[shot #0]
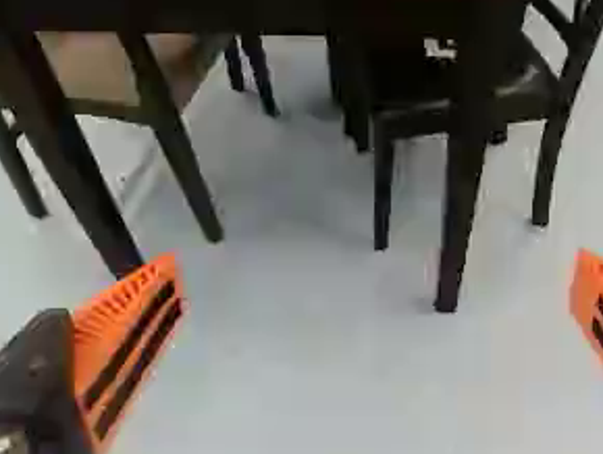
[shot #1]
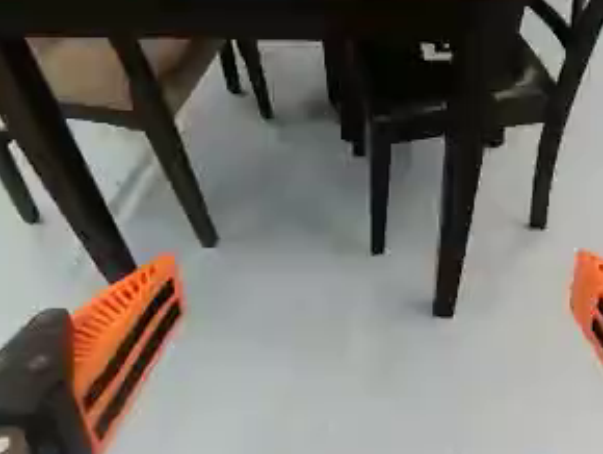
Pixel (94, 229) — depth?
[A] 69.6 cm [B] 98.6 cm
B
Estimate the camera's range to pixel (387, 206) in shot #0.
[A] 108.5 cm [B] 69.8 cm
A
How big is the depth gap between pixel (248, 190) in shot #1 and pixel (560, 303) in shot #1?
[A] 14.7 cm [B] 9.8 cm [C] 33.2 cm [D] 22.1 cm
C
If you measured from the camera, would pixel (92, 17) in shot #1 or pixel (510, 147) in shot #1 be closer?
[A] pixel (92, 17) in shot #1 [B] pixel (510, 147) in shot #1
A
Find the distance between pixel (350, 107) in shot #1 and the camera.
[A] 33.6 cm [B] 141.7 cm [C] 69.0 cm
B
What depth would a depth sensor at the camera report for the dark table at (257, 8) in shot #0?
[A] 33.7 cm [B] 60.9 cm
B
